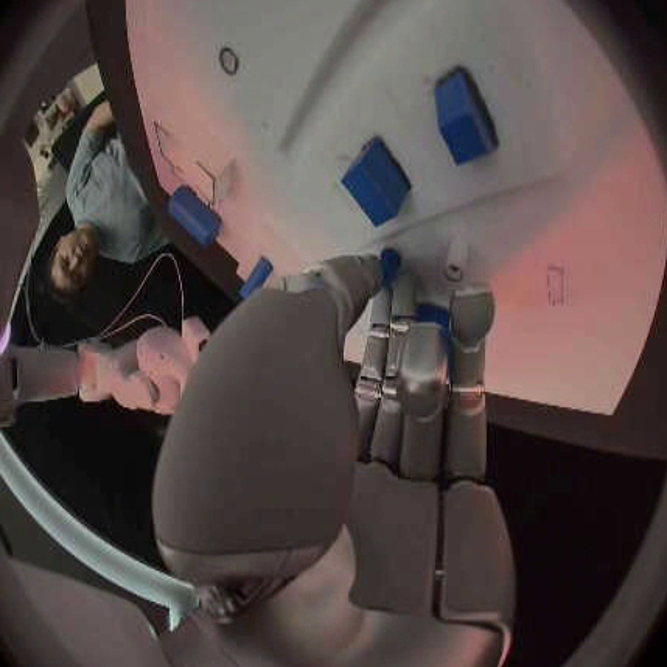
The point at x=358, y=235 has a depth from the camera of 12.7cm.
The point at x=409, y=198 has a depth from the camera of 8.2cm.
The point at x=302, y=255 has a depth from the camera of 18.1cm.
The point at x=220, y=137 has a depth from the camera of 10.8cm.
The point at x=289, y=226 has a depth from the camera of 15.7cm.
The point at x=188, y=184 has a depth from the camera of 16.7cm.
